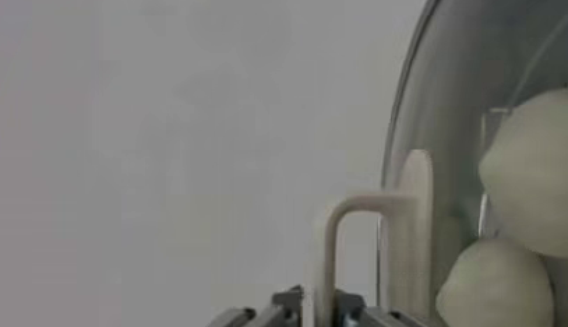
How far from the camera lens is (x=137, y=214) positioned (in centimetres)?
48.4

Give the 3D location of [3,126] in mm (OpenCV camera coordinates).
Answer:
(-289, -38, 484)

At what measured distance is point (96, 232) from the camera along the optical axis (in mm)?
482

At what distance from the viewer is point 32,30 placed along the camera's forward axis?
487mm

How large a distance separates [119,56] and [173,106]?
0.250 feet

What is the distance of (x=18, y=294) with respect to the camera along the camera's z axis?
47.6 centimetres

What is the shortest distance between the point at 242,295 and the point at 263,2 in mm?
305

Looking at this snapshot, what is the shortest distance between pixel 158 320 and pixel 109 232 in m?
0.105

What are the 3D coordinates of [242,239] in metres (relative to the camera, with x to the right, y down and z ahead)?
(-0.044, 0.080, 0.484)

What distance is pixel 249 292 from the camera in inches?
18.97

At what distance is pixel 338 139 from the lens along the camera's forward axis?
19.06 inches

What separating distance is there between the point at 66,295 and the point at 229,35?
1.039ft

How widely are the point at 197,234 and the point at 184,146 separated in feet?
0.305

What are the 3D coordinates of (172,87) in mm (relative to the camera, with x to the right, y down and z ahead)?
(-116, -78, 486)

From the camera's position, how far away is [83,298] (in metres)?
0.477

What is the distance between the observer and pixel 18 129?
1.590 ft

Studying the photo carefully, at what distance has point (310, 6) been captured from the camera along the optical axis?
18.94 inches

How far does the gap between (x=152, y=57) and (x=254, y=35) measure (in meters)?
0.109
